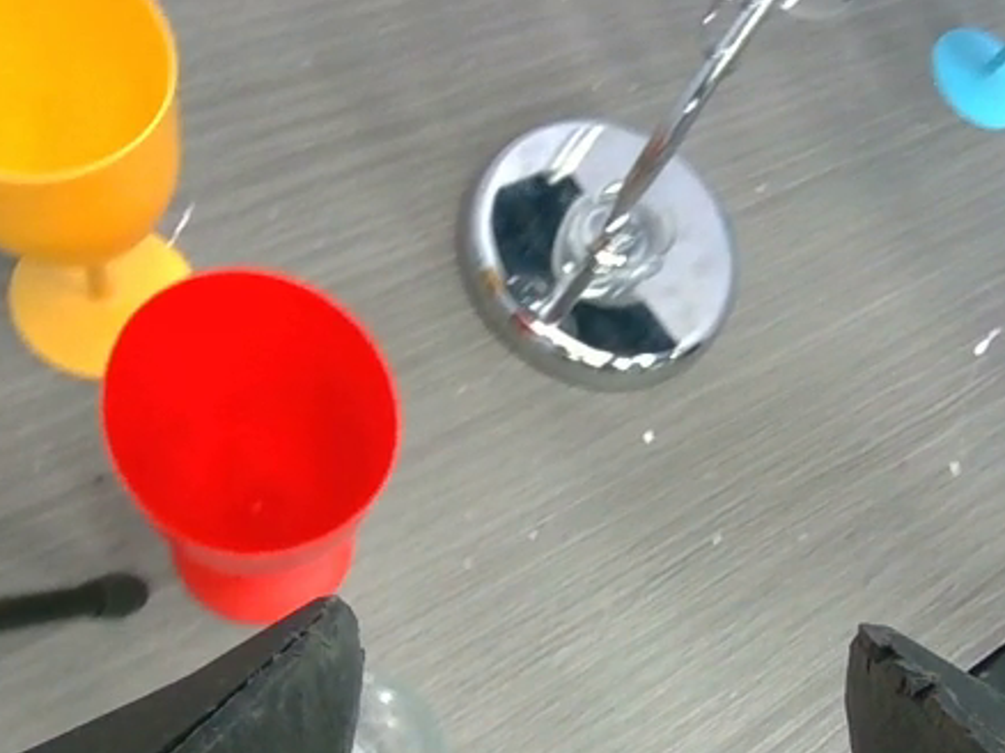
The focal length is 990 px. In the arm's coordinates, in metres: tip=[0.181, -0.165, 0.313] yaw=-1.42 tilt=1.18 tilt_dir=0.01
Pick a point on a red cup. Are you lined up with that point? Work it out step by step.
Red cup: pixel (251, 393)
Going straight down, the gripper lands at: (382, 742)
Gap right in the image: about -0.063 m
Gap up in the image: about 0.112 m
Image right, in the arm's axes = (cos(yaw), sin(yaw)) = (cos(-1.42), sin(-1.42)) = (0.150, -0.989)
Image up, in the arm's axes = (-sin(yaw), cos(yaw)) = (0.989, 0.150)
Move = gap right * image right + gap up * image up = -0.063 * (0.150, -0.989) + 0.112 * (0.989, 0.150) = (0.101, 0.079) m
New position = tip + move = (0.181, -0.165) + (0.101, 0.079) = (0.282, -0.086) m
Length of the move = sqrt(0.101^2 + 0.079^2) = 0.128 m
Lined up (within 0.02 m)? 0.128 >= 0.02, so no
